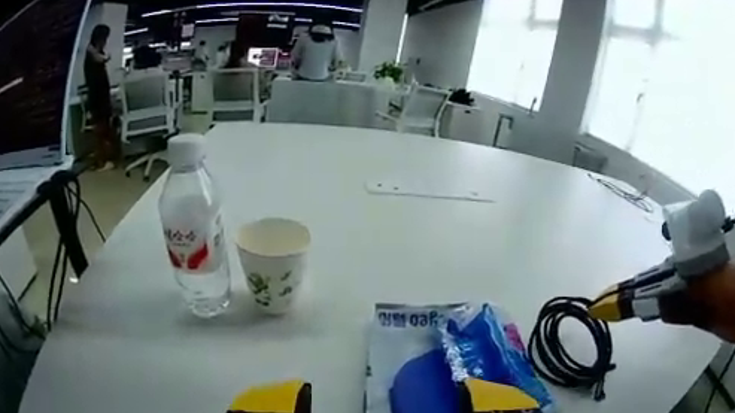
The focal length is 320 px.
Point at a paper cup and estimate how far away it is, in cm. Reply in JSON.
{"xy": [273, 263], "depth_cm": 26.3}
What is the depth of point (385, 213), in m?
0.543
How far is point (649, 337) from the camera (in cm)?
35.6
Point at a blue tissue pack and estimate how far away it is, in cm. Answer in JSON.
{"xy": [439, 400], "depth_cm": 24.0}
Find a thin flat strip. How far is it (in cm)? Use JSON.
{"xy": [430, 194], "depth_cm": 65.6}
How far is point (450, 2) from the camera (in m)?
4.524
